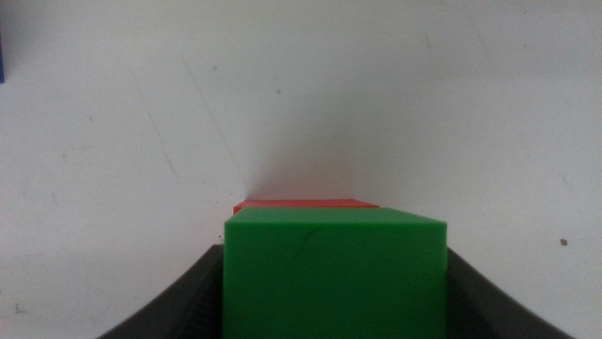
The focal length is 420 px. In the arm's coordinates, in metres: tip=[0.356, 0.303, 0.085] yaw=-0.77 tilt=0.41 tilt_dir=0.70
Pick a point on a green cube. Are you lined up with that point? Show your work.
Green cube: at (335, 273)
Spot straight below the gripper: (325, 282)
Error right in the image ≈ -0.001 m
Error up in the image ≈ 0.006 m
Image right, in the arm's axes = (cos(yaw), sin(yaw)) = (cos(-0.77), sin(-0.77)) = (0.718, -0.696)
Image up, in the arm's axes = (-sin(yaw), cos(yaw)) = (0.696, 0.718)
Move = error right × image right + error up × image up = -0.001 × (0.718, -0.696) + 0.006 × (0.696, 0.718) = (0.003, 0.005) m
Target = tip + move = (0.356, 0.303) + (0.003, 0.005) = (0.359, 0.308) m
Distance to move = √(0.003² + 0.005²) = 0.006 m
Lined up (within 0.02 m)? 0.006 < 0.02, so yes
